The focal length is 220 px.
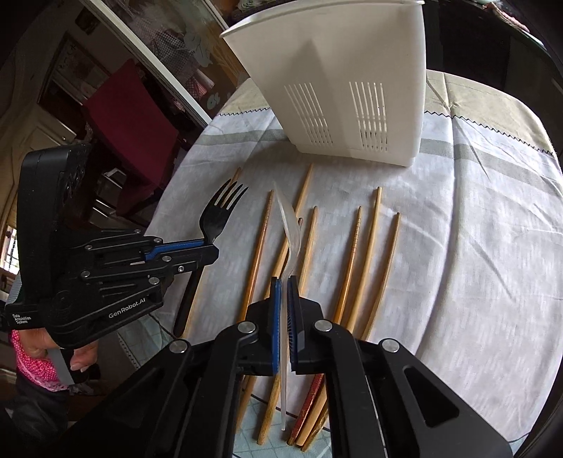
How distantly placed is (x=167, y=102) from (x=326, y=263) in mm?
1340

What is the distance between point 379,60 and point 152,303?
20.4 cm

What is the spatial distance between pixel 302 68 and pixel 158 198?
108.0 centimetres

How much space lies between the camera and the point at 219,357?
0.214ft

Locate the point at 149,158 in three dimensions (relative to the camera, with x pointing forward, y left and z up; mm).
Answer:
(856, 623, 356)

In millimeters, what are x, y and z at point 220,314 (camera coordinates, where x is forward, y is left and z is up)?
(201, 59, -81)

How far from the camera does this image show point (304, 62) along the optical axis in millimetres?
115

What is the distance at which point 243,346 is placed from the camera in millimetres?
76

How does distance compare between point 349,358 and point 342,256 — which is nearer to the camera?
point 349,358

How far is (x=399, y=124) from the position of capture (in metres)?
0.134

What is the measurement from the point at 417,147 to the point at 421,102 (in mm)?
49

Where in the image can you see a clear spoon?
(290,226)

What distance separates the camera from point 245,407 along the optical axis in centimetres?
15.2

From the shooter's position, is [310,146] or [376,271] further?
[310,146]

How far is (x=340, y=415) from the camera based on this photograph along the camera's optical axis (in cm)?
4.1

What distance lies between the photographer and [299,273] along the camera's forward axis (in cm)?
18.4

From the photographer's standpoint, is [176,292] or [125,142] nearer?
[176,292]

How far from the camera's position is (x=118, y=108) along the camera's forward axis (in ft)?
1.998
